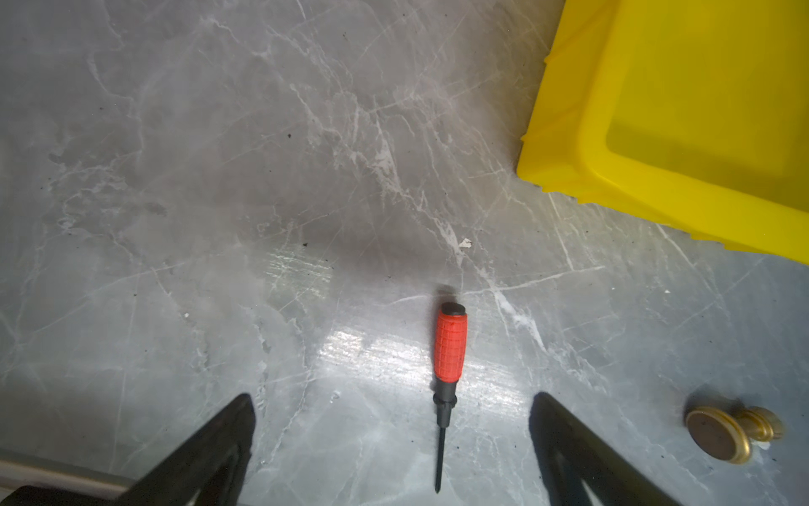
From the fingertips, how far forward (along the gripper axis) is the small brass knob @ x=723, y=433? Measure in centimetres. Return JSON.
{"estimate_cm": 4.5}
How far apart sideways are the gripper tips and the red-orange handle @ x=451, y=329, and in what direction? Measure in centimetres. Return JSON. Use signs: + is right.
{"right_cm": 3.3}
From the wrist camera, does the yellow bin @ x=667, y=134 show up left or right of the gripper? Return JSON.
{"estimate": "right"}
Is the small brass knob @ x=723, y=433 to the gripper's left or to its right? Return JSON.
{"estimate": "right"}
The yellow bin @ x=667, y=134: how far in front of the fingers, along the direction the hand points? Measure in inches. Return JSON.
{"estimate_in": 4.9}
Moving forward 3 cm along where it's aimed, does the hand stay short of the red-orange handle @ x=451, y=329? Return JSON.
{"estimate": true}
